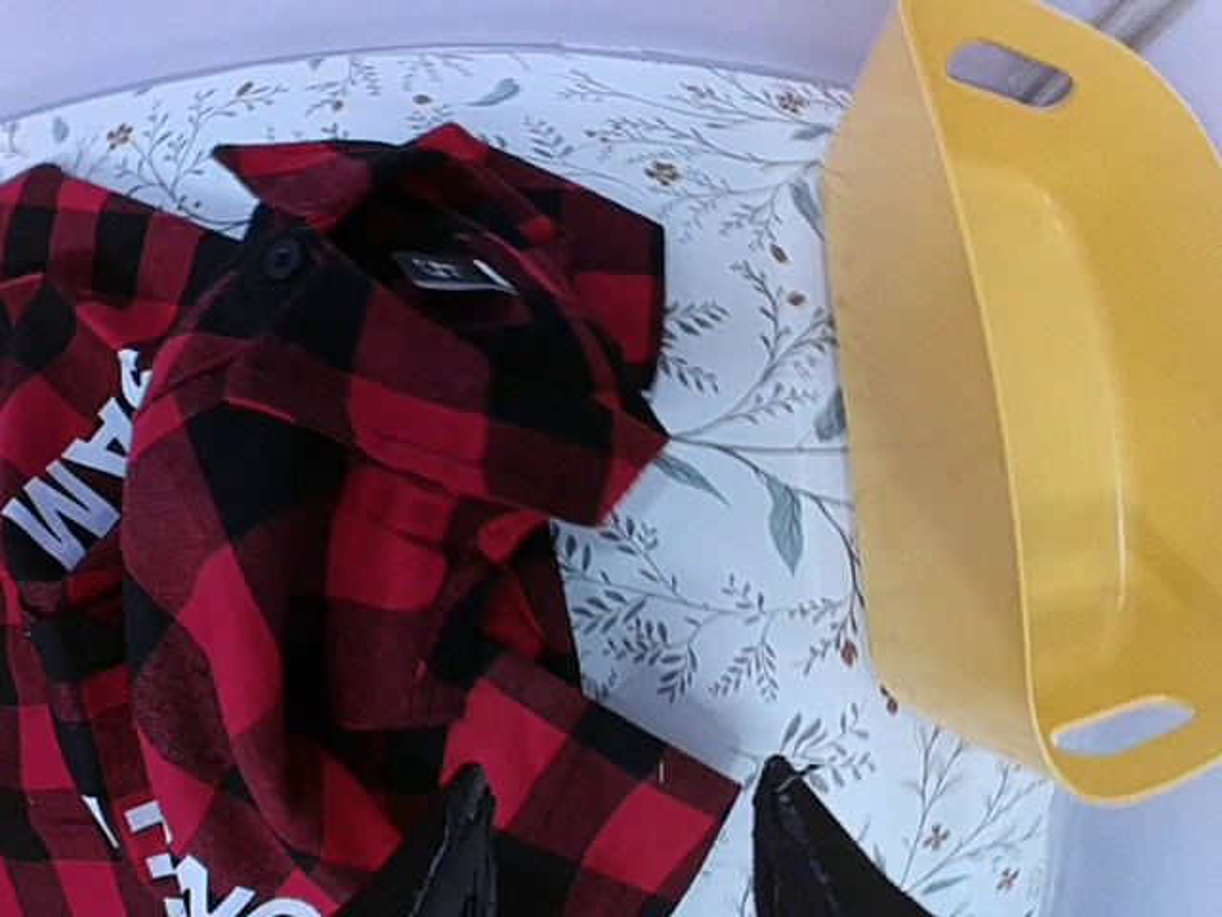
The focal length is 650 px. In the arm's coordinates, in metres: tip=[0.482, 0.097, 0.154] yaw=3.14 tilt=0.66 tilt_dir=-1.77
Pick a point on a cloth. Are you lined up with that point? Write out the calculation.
Cloth: pixel (316, 621)
Going straight down, the gripper lands at: (573, 689)
Gap right in the picture ≈ -0.073 m
Gap up in the picture ≈ 0.023 m
Picture right, in the arm's axes = (cos(yaw), sin(yaw)) = (cos(3.14), sin(3.14)) = (-1.000, 0.002)
Picture up, in the arm's axes = (-sin(yaw), cos(yaw)) = (-0.002, -1.000)
Move = gap right × picture right + gap up × picture up = -0.073 × (-1.000, 0.002) + 0.023 × (-0.002, -1.000) = (0.073, -0.023) m
Goal = tip + move = (0.482, 0.097) + (0.073, -0.023) = (0.555, 0.074) m
Distance to move = √(0.073² + (-0.023)²) = 0.077 m
Lined up (within 0.02 m)? 0.077 ≥ 0.02, so no
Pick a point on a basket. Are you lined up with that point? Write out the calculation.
Basket: pixel (1024, 256)
Going straight down, the gripper lands at: (573, 689)
Gap right in the picture ≈ 0.252 m
Gap up in the picture ≈ 0.194 m
Picture right, in the arm's axes = (cos(yaw), sin(yaw)) = (cos(3.14), sin(3.14)) = (-1.000, 0.002)
Picture up, in the arm's axes = (-sin(yaw), cos(yaw)) = (-0.002, -1.000)
Move = gap right × picture right + gap up × picture up = 0.252 × (-1.000, 0.002) + 0.194 × (-0.002, -1.000) = (-0.252, -0.193) m
Goal = tip + move = (0.482, 0.097) + (-0.252, -0.193) = (0.230, -0.096) m
Distance to move = √((-0.252)² + (-0.193)²) = 0.317 m
Lined up (within 0.02 m)? 0.317 ≥ 0.02, so no
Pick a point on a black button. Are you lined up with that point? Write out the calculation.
Black button: pixel (281, 258)
Going straight down, the gripper lands at: (573, 689)
Gap right in the picture ≈ -0.081 m
Gap up in the picture ≈ 0.117 m
Picture right, in the arm's axes = (cos(yaw), sin(yaw)) = (cos(3.14), sin(3.14)) = (-1.000, 0.002)
Picture up, in the arm's axes = (-sin(yaw), cos(yaw)) = (-0.002, -1.000)
Move = gap right × picture right + gap up × picture up = -0.081 × (-1.000, 0.002) + 0.117 × (-0.002, -1.000) = (0.081, -0.117) m
Goal = tip + move = (0.482, 0.097) + (0.081, -0.117) = (0.563, -0.020) m
Distance to move = √(0.081² + (-0.117)²) = 0.142 m
Lined up (within 0.02 m)? 0.142 ≥ 0.02, so no
